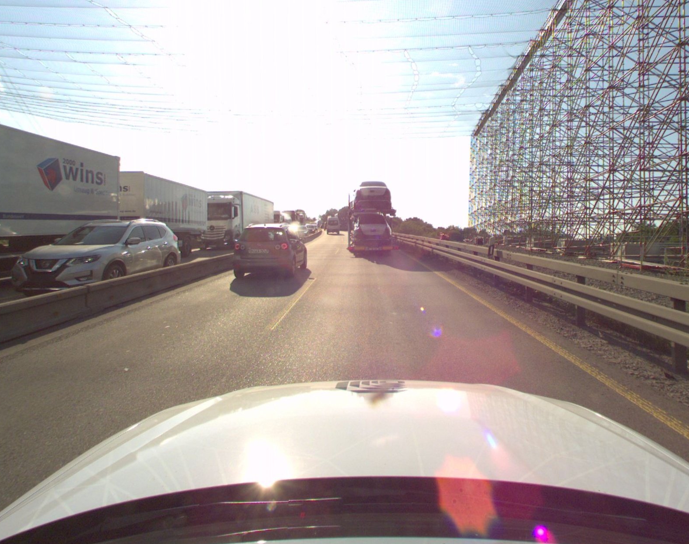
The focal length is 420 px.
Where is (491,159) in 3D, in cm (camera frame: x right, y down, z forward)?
(1888, -1406, 5160)

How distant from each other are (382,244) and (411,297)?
50.5 ft

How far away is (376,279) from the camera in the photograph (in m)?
11.7

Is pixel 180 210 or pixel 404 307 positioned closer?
pixel 404 307

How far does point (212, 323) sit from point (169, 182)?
1455cm

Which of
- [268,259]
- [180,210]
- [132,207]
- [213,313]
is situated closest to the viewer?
[213,313]

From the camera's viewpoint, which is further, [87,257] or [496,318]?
[87,257]

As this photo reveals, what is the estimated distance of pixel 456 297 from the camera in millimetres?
8697

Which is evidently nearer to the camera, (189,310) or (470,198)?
(189,310)

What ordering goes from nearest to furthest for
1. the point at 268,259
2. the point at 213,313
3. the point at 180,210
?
the point at 213,313, the point at 268,259, the point at 180,210

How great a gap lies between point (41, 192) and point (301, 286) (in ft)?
24.6

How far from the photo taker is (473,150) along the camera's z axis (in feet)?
194

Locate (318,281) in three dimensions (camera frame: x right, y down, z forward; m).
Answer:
(-0.65, 0.22, 11.42)

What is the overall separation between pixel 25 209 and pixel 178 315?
269 inches

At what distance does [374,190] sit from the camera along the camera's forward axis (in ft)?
64.8

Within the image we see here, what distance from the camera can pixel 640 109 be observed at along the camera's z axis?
16292mm

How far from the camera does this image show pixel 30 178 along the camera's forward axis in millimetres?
11144

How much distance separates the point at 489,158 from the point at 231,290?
151 feet

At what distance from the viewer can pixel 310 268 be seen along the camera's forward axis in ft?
49.0

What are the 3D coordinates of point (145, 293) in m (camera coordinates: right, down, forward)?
(-4.29, 0.41, 9.57)

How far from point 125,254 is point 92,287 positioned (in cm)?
230

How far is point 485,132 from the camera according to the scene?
51369mm

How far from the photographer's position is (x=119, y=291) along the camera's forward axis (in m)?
8.66
